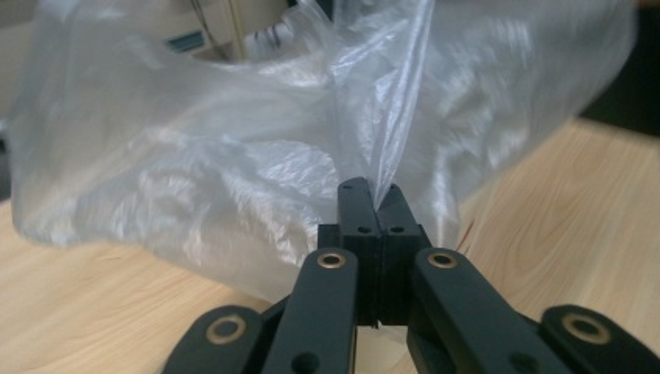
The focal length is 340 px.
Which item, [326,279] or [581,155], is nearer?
[326,279]

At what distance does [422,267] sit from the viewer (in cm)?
7.1

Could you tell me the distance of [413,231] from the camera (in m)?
0.083

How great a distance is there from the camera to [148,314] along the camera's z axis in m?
0.269

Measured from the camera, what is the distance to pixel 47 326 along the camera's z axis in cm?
26.8

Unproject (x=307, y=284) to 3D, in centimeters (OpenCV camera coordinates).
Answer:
(-0.5, 1.9, 6.5)

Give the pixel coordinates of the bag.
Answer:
(234,164)

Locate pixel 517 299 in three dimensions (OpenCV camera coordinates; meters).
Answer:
(0.141, 0.086, 0.255)

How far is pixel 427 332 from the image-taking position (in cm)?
7.1

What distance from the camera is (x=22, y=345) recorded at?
258 millimetres

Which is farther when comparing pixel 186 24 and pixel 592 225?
pixel 186 24

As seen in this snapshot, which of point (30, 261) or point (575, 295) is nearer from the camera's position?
point (575, 295)

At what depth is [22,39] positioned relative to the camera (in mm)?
1078

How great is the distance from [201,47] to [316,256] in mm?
1632

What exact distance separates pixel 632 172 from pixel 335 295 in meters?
0.422

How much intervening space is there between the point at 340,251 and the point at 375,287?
0.016 metres

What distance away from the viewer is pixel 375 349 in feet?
0.775

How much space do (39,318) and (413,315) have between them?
0.332m
